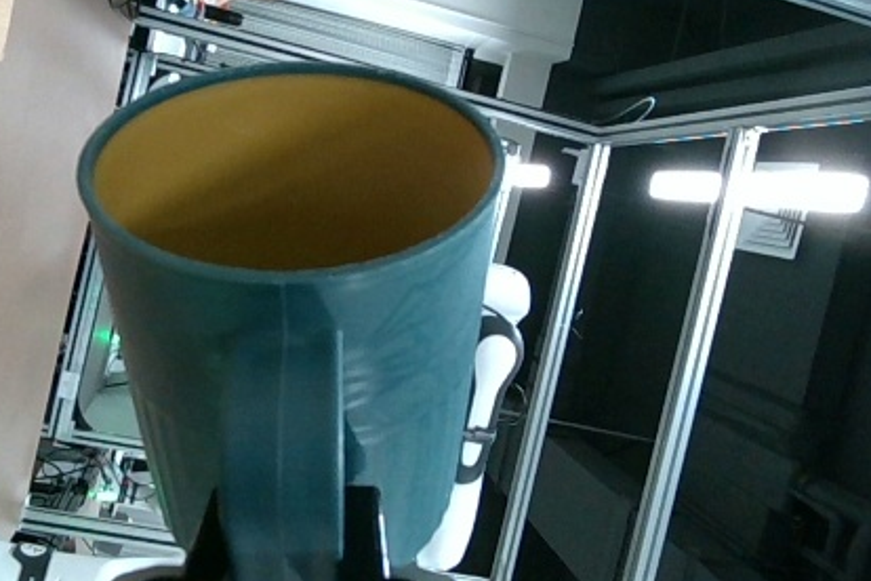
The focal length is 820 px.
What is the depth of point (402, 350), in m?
0.15
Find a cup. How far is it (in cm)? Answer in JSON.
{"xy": [297, 318], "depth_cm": 12.8}
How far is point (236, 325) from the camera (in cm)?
12.5
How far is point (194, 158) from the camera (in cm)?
17.1
